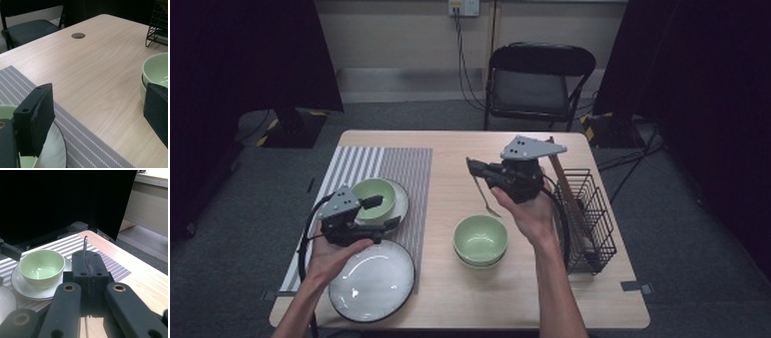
At what distance from the camera does point <123, 188> appear? Give it in inches. No need to be exact. Write numbers in words.
fifty-two inches
From this vantage point, how far off is point <21, 278>? Give it in inches. No need to be exact. Write numbers in words.
seventeen inches
For point <118, 187> and point <139, 209>, which is farther from the camera?
point <139, 209>
Which is at a greater distance from the camera, point <136, 276> or point <98, 326>?
point <136, 276>
Estimate how far from the lens point <64, 254> is. Give it in inches. No need to be exact. Write numbers in words.
twenty-two inches
Estimate how far point <21, 278> lies from point <64, 254> in the physical scene. Give it in inches. No need to be exact. Write numbers in words.
seven inches
